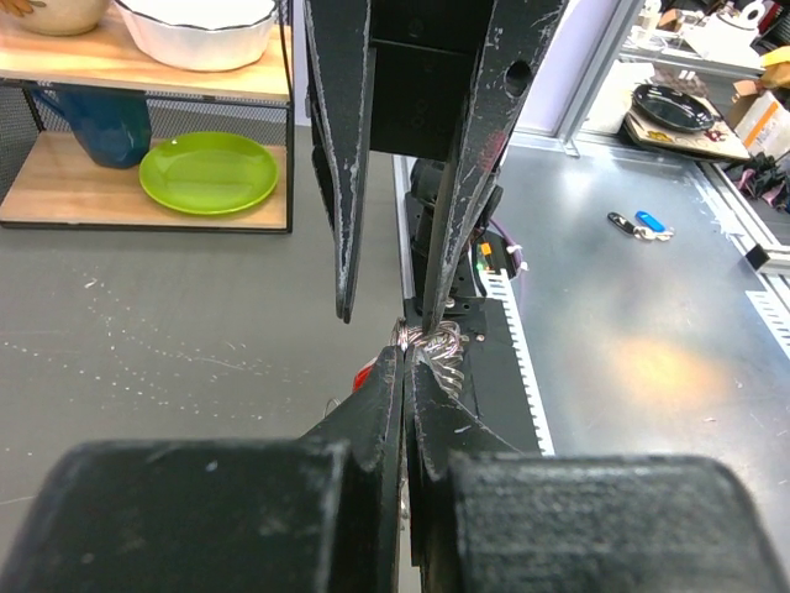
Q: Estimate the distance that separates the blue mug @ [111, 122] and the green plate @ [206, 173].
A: The distance is about 4.1 in.
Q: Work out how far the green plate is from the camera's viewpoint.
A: Roughly 22.2 in from the viewpoint.
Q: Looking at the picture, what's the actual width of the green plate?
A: Best guess: 5.9 in.
